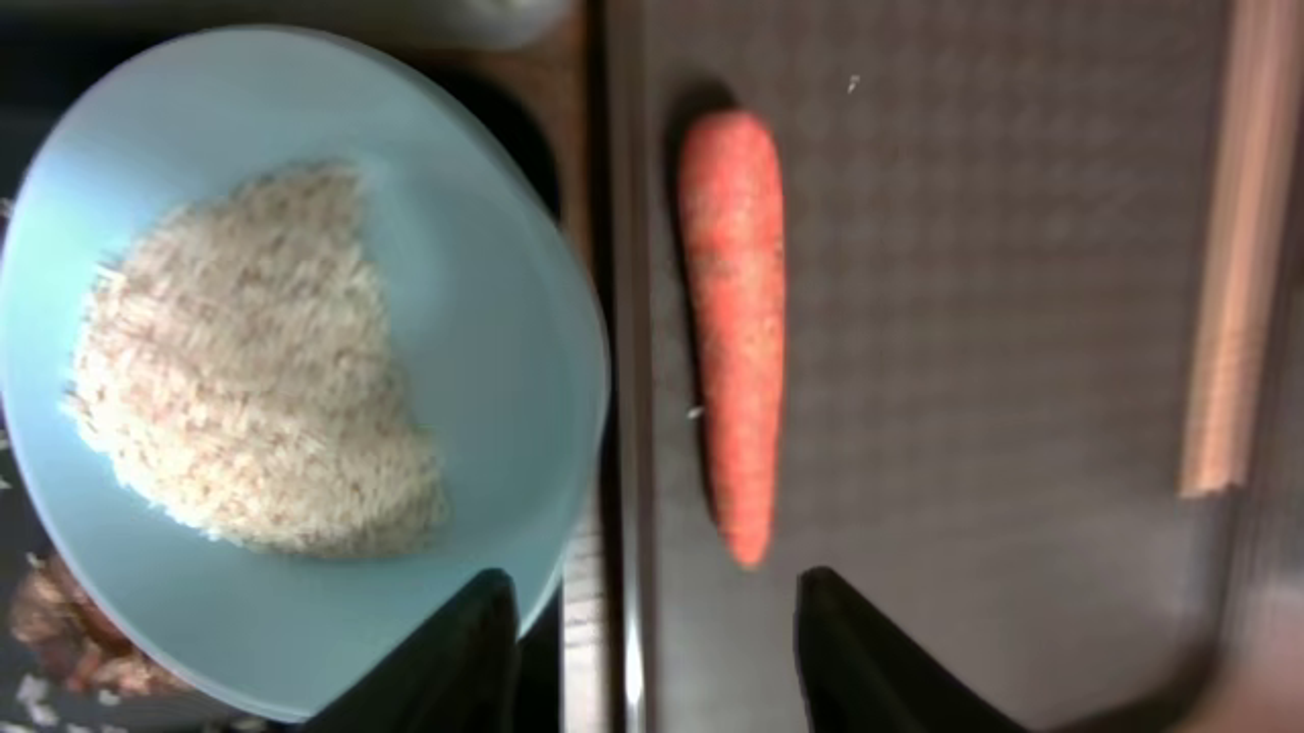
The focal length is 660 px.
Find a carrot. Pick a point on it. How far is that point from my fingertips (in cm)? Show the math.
Where the fingertips would meet: pixel (650, 601), depth ≈ 9.5 cm
Carrot: pixel (730, 190), depth ≈ 17.2 cm
Ahead = object depth - fingertip depth = 17.2 - 9.5 = 7.7 cm
Right of the fingertips ≈ 2.0 cm
Down from the fingertips ≈ -8.0 cm
Straight-line distance = √(ahead² + right² + down²) = √(7.7² + 2.0² + (-8.0)²) = 11.3 cm
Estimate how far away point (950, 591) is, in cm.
25.7
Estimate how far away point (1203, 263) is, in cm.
27.4
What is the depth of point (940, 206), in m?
0.228
